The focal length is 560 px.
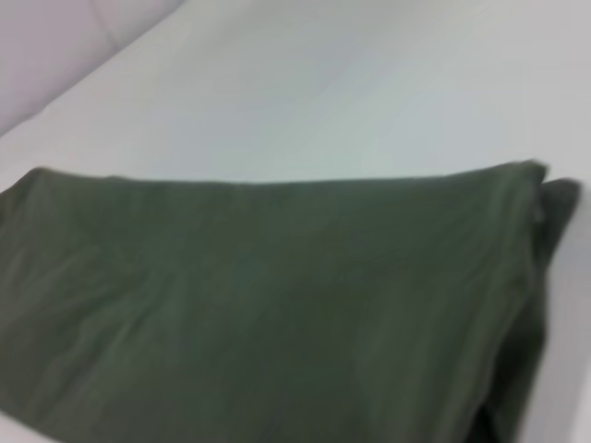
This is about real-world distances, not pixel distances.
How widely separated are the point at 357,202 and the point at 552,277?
0.470 ft

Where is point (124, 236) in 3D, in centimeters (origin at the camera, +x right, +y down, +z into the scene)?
(-15.4, 1.2, 49.1)

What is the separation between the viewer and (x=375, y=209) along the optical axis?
384 millimetres

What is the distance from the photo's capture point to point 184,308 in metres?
0.38

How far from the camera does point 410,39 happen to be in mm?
618

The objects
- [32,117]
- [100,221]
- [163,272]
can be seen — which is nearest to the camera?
[163,272]

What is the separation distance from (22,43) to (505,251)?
2.985 ft

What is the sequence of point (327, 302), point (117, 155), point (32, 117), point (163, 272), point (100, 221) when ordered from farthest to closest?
1. point (32, 117)
2. point (117, 155)
3. point (100, 221)
4. point (163, 272)
5. point (327, 302)

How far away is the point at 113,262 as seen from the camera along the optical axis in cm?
46.3

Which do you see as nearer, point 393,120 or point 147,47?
point 393,120

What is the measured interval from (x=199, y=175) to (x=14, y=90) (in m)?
0.58

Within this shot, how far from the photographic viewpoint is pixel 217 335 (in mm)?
348

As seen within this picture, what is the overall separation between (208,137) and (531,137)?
1.112 feet

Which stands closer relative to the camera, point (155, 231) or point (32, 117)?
point (155, 231)

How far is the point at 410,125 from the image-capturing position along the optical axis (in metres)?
0.47

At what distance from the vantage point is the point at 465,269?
0.32 meters

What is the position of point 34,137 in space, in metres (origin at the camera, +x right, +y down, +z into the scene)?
(-0.399, -0.128, 0.846)

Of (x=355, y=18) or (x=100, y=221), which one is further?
(x=355, y=18)

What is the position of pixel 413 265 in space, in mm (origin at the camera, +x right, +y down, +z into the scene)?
(67, 25, 335)

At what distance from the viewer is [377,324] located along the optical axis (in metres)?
0.31

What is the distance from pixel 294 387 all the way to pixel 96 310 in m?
0.19

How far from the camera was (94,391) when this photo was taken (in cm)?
34.8

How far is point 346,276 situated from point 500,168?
12.9 cm
